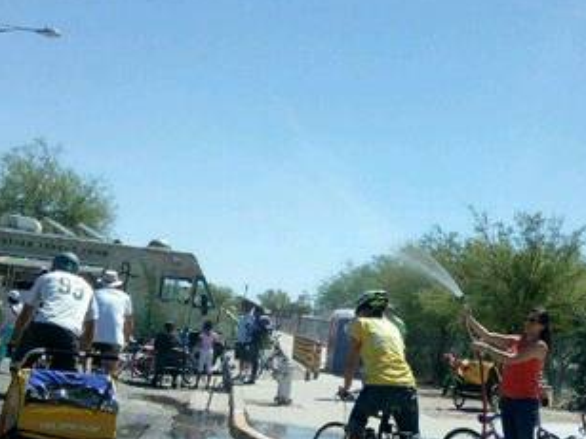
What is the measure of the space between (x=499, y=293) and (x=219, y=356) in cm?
956

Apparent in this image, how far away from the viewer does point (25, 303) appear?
8.41 m

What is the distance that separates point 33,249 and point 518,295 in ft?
46.0

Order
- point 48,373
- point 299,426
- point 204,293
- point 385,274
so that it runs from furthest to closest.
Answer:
1. point 385,274
2. point 204,293
3. point 299,426
4. point 48,373

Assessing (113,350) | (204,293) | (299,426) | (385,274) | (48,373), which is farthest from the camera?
(385,274)

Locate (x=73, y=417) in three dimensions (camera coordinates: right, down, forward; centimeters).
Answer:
(-150, 135, 689)

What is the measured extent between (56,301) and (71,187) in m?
46.5

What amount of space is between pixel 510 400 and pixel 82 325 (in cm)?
368

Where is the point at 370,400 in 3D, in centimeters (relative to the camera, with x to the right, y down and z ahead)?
(64, 149, 820)

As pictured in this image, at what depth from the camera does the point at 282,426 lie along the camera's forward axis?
1449cm

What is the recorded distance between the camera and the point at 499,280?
29.8 meters

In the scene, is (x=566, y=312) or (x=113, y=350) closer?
(x=113, y=350)

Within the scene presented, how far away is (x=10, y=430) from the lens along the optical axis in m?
6.87

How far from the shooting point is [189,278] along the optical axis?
2769 cm

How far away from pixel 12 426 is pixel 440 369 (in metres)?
28.8

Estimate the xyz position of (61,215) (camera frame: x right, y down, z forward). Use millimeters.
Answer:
(-12041, -167, 53270)

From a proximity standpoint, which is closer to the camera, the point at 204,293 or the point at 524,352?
the point at 524,352

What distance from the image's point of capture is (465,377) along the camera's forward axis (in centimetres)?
2099

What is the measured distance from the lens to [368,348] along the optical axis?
27.3 ft

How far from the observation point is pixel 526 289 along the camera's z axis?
29.4 m

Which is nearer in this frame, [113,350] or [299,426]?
[113,350]

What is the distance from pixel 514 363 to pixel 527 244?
72.1 feet

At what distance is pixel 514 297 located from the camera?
2951 centimetres
